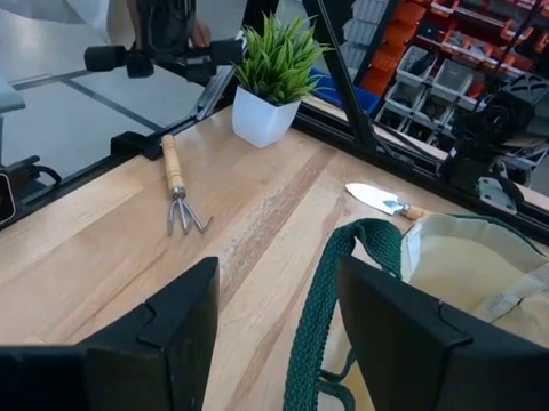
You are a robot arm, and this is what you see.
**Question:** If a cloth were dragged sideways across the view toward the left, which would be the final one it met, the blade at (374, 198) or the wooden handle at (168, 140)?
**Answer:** The wooden handle

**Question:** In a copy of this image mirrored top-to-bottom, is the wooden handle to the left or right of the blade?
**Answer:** Left

